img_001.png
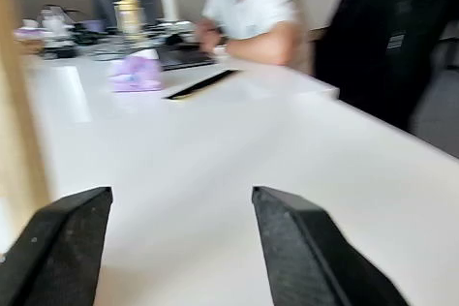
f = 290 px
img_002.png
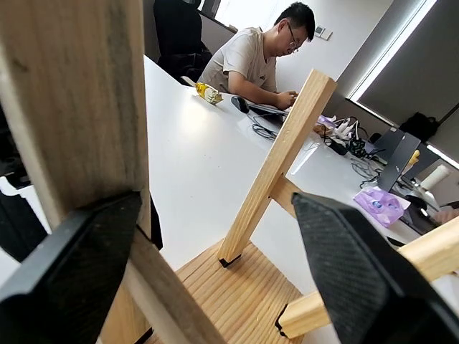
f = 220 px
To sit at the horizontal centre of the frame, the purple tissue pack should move left.
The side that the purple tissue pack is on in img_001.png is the left.
